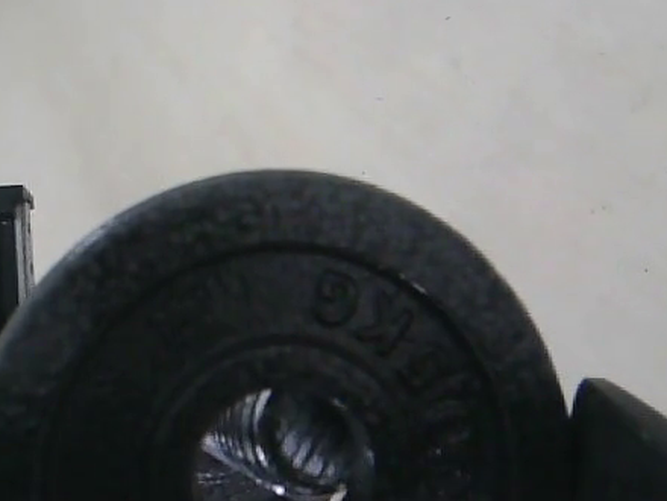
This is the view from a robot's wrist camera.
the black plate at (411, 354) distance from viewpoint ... 4.1 inches
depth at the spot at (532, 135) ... 11.7 inches
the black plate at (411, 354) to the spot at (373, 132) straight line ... 10.3 inches
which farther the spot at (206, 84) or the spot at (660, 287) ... The spot at (206, 84)
